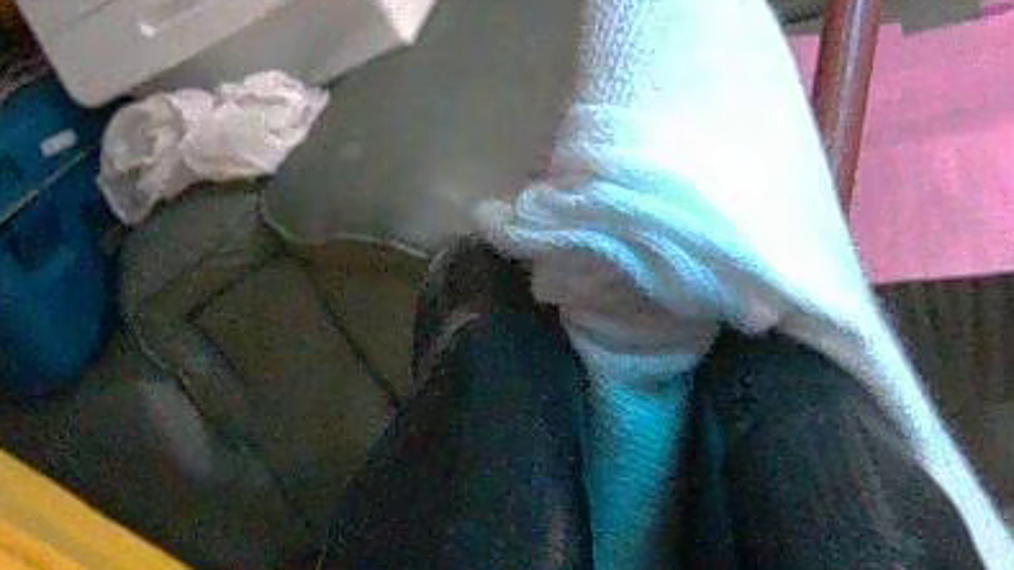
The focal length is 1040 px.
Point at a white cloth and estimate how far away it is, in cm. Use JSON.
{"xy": [180, 139], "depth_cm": 99.9}
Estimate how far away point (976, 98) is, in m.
0.86
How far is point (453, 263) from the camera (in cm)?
8.7
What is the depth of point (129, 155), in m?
1.03
